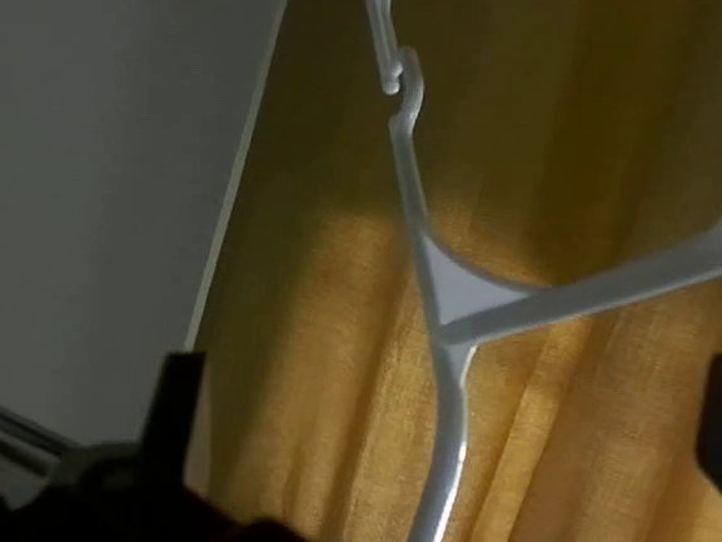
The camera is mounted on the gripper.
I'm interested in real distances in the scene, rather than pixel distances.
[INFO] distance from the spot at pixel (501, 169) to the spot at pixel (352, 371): 32 centimetres
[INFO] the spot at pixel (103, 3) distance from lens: 147 centimetres
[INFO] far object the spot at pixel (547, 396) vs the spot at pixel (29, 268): the spot at pixel (29, 268)
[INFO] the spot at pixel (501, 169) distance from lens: 111 centimetres
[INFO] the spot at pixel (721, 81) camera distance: 101 centimetres
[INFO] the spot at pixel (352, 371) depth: 120 centimetres
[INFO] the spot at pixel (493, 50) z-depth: 110 centimetres
